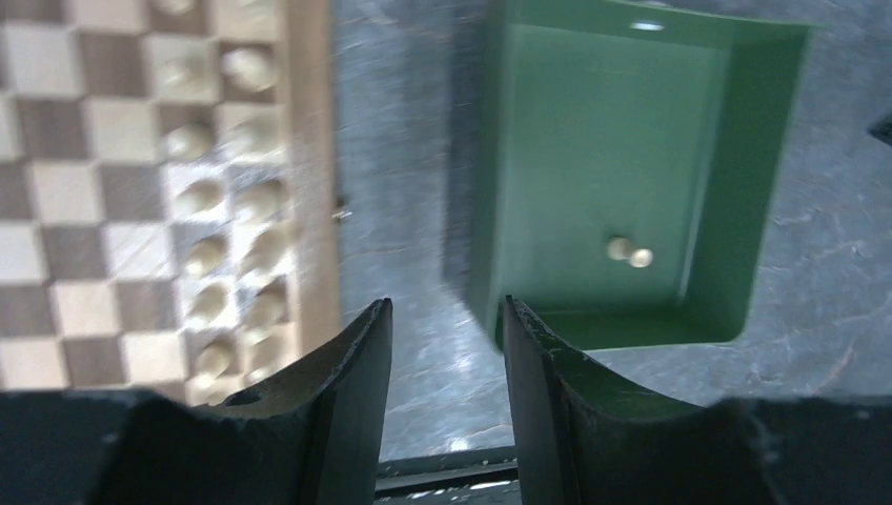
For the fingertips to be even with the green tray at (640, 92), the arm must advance 8 in.
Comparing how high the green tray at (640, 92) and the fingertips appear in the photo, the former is higher.
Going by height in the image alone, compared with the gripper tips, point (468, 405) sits lower.
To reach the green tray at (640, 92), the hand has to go right.
